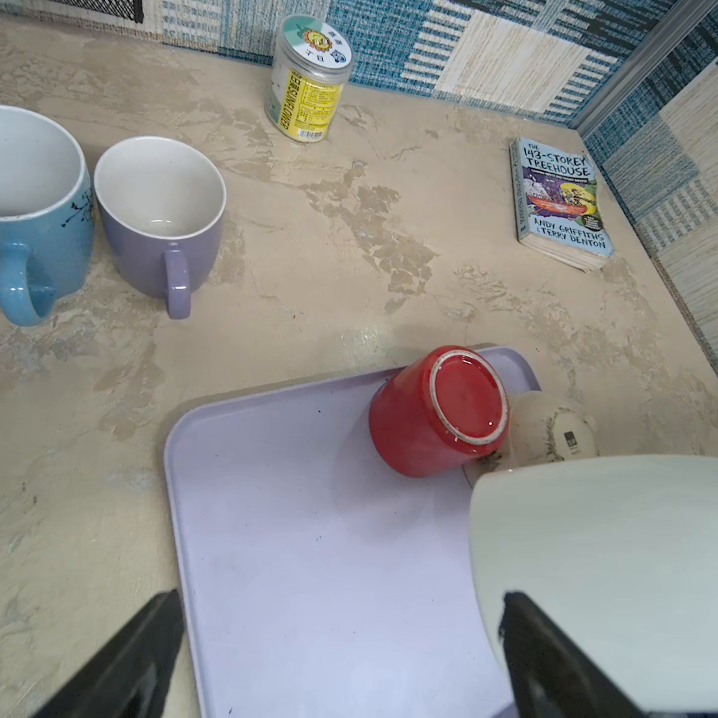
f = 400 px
Reading the scene left to right like a line of text, which comes first, the red mug seen at (437, 422) or the beige mug seen at (555, 428)? Answer: the red mug
Counting sideways only, which of the red mug seen at (437, 422) or the beige mug seen at (555, 428) sits farther from the left side of the frame? Answer: the beige mug
